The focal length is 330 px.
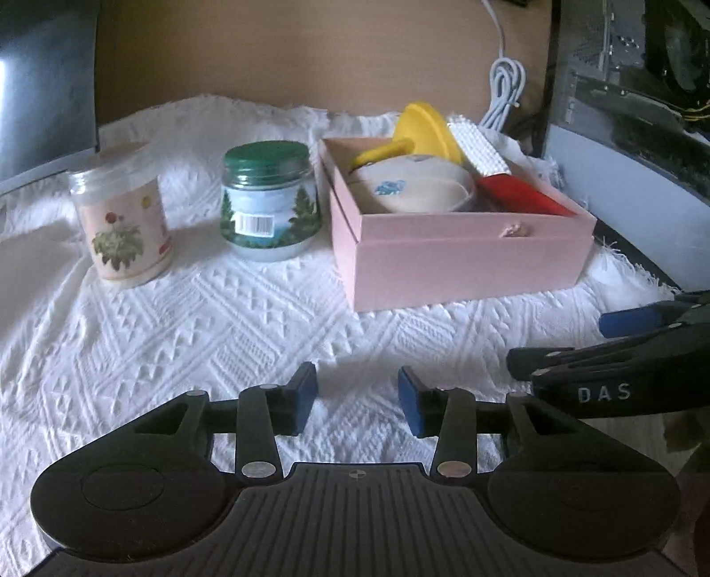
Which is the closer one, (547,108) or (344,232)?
(344,232)

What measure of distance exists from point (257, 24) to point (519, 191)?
366 mm

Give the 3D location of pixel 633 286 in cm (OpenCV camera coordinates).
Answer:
(25.8, -0.5, 23.1)

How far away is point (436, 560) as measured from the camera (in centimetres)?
3.9

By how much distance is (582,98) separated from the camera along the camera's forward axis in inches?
13.33

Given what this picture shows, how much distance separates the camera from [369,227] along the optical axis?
187 mm

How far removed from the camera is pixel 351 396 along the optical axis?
0.166 metres

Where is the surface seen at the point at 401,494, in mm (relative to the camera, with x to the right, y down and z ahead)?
(9, 39, 56)

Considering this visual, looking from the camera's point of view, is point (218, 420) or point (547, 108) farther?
point (547, 108)

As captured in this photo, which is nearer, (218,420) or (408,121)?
(218,420)

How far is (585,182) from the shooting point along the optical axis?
0.320 m

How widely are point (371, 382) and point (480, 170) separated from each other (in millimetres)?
190

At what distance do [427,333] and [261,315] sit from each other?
10.7 cm

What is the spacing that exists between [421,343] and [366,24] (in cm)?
40.0

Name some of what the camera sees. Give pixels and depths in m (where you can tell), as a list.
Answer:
- white cable (506, 89)
- computer case (629, 111)
- dark monitor (45, 80)
- yellow funnel (425, 129): 0.279 m
- pink box (466, 253): 0.206 m
- floral jar (119, 218): 0.191 m

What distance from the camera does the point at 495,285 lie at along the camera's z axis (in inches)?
8.98

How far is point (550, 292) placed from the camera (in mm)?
248

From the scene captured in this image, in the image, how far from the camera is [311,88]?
1.229 ft
